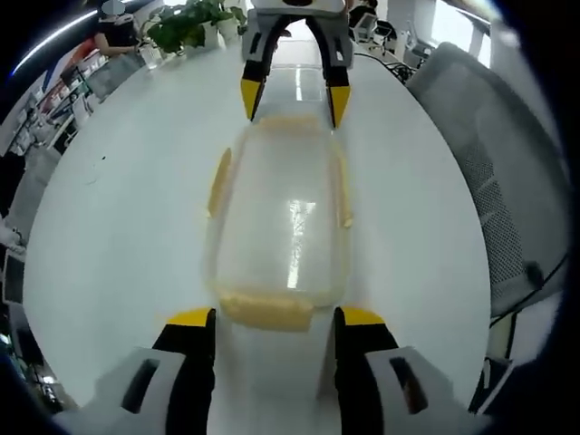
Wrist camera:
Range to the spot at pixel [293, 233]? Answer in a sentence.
It's about 5.9 inches away.
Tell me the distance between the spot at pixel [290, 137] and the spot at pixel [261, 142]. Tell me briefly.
Close to 1.2 inches.
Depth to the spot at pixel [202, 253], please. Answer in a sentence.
It's roughly 5.8 inches from the lens.
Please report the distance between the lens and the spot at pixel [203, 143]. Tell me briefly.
Looks like 8.0 inches.
